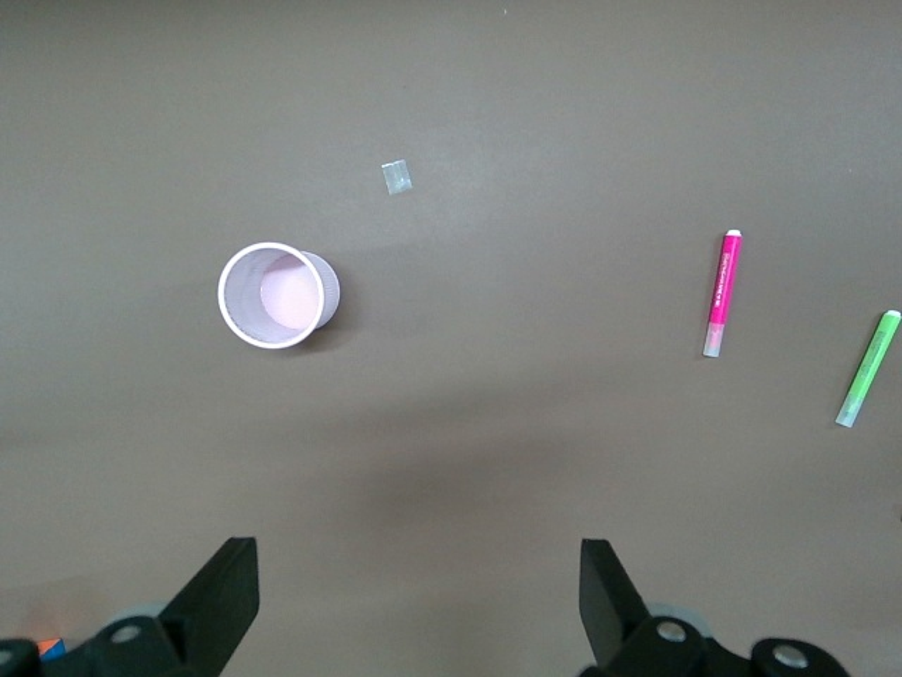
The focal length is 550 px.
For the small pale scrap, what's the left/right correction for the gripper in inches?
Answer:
1.9 to the left
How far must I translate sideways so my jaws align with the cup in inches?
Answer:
6.5 to the left
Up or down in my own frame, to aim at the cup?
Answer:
up
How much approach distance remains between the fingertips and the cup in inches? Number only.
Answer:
15.4
